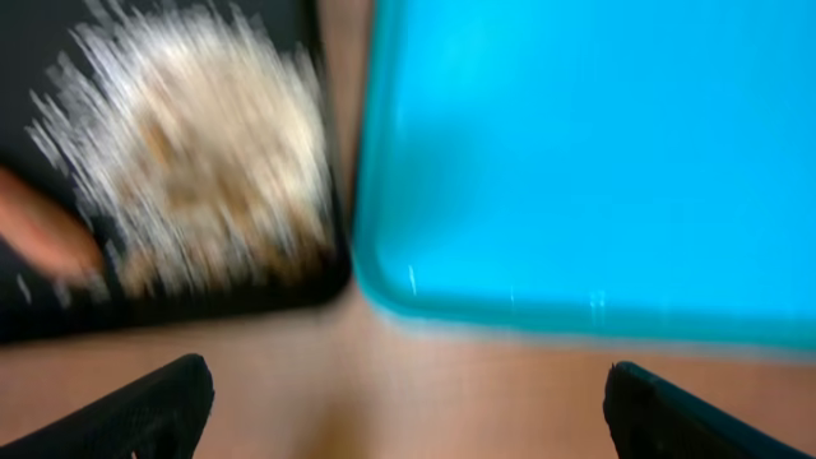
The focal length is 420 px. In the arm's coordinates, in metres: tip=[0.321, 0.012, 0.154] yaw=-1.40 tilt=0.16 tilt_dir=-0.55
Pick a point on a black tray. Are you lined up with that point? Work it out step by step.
Black tray: at (27, 26)
Where the gripper would land: (379, 201)
Gap right in the image ≈ -0.163 m
Gap up in the image ≈ 0.089 m
Image right, in the arm's axes = (cos(yaw), sin(yaw)) = (cos(-1.40), sin(-1.40)) = (0.170, -0.985)
Image up, in the arm's axes = (-sin(yaw), cos(yaw)) = (0.985, 0.170)
Move = gap right × image right + gap up × image up = -0.163 × (0.170, -0.985) + 0.089 × (0.985, 0.170) = (0.060, 0.176) m
New position = tip + move = (0.321, 0.012) + (0.060, 0.176) = (0.381, 0.188) m
Distance to move = √(0.060² + 0.176²) = 0.186 m
Lined up (within 0.02 m)? 0.186 ≥ 0.02, so no
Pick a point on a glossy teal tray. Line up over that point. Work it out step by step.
Glossy teal tray: at (588, 184)
Where the gripper would land: (379, 201)
Gap right in the image ≈ 0.128 m
Gap up in the image ≈ 0.008 m
Image right, in the arm's axes = (cos(yaw), sin(yaw)) = (cos(-1.40), sin(-1.40)) = (0.170, -0.985)
Image up, in the arm's axes = (-sin(yaw), cos(yaw)) = (0.985, 0.170)
Move = gap right × image right + gap up × image up = 0.128 × (0.170, -0.985) + 0.008 × (0.985, 0.170) = (0.030, -0.125) m
New position = tip + move = (0.321, 0.012) + (0.030, -0.125) = (0.351, -0.113) m
Distance to move = √(0.030² + (-0.125)²) = 0.129 m
Lined up to begin with (within 0.02 m)? 0.129 ≥ 0.02, so no
